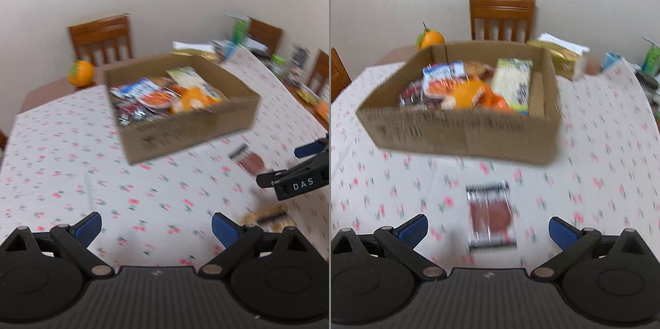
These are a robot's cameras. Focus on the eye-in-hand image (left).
(1) Which is at a greater distance from the camera, the blue-and-red fish snack packet near (137, 89) or the cardboard box near (194, 136)?
Solution: the blue-and-red fish snack packet
(2) Which is at a greater distance from the camera, the small brownish snack near (268, 215) or the point at (21, 83)?
Solution: the point at (21, 83)
(3) Which is at a greater distance from the camera, the point at (209, 256) or the point at (43, 279)?
Solution: the point at (209, 256)
